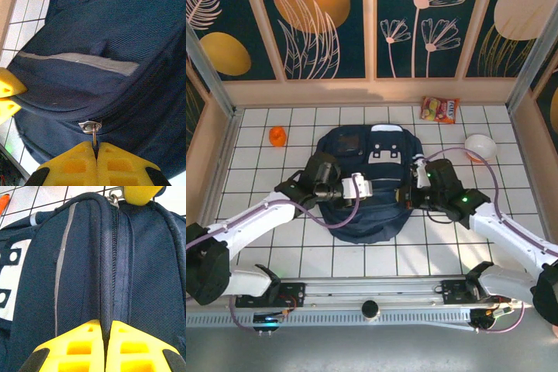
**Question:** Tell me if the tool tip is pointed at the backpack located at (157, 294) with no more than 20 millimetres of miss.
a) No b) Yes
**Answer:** a)

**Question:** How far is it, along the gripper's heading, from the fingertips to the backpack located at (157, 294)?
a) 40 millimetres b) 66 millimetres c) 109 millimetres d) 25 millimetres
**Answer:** d)

